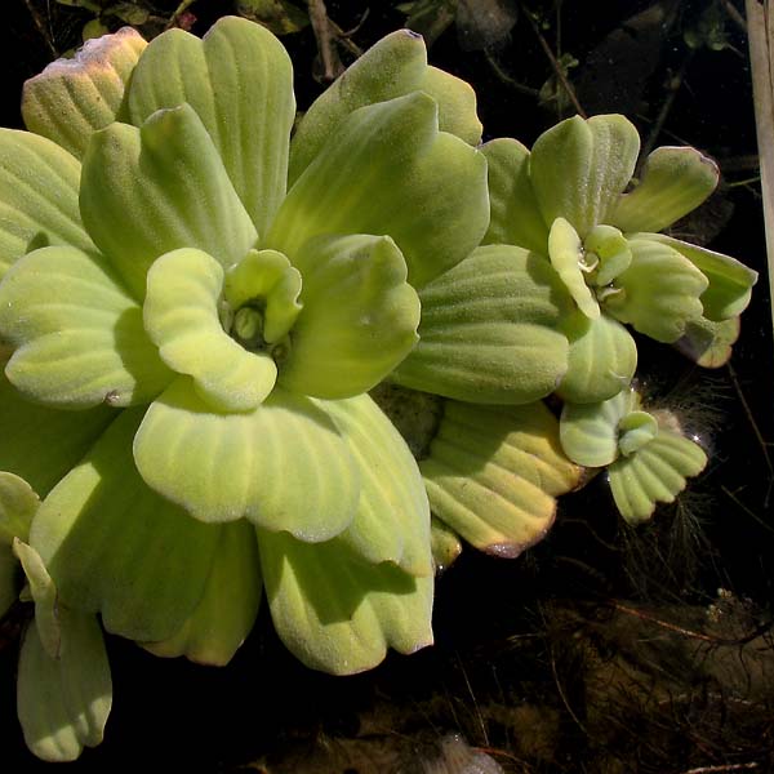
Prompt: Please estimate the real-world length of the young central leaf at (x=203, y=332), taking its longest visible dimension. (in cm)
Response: 4.3 cm

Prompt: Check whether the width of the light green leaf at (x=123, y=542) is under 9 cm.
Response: yes

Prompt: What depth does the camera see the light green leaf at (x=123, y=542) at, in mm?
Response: 304 mm

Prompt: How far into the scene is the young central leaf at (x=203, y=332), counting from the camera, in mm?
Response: 290 mm

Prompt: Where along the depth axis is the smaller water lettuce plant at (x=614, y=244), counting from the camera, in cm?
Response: 34.4 cm

